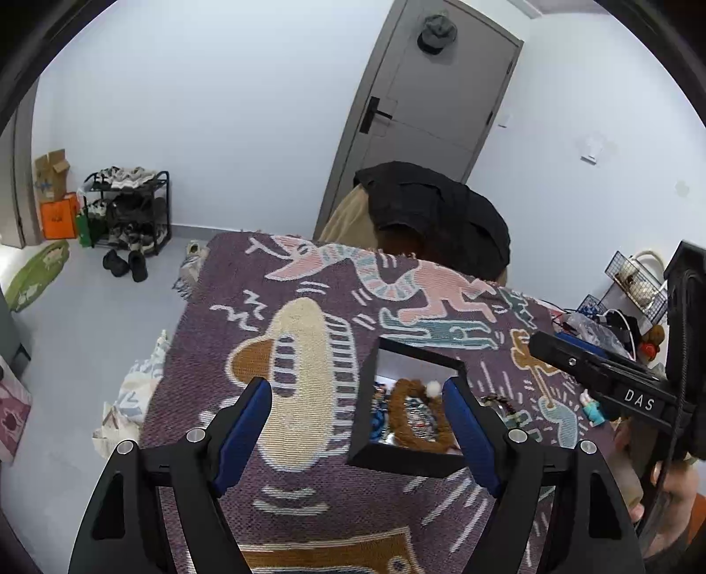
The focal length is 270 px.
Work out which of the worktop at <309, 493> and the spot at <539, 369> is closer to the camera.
the worktop at <309, 493>
